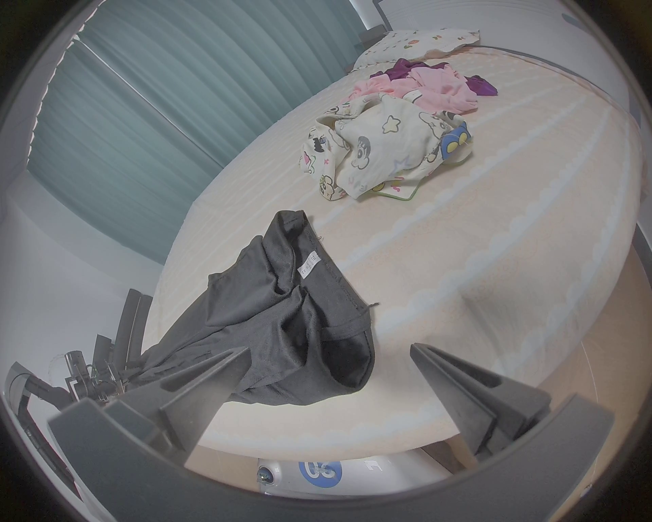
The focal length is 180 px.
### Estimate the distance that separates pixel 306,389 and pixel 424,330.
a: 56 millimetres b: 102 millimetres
b

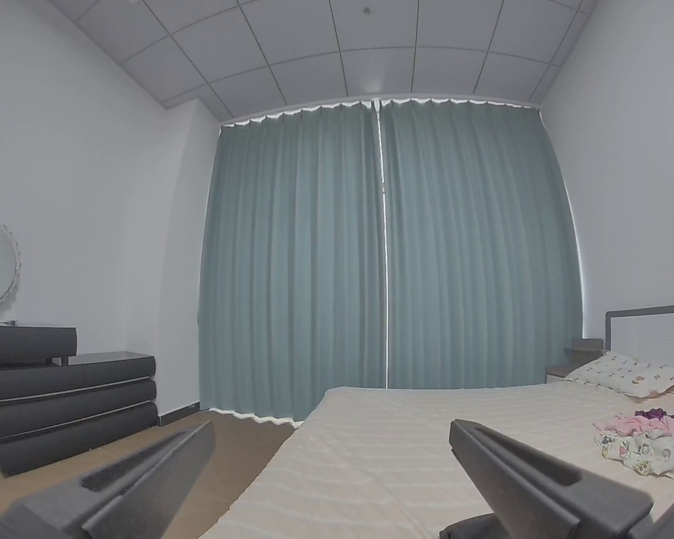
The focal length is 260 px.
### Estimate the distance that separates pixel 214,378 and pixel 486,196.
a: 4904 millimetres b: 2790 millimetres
b

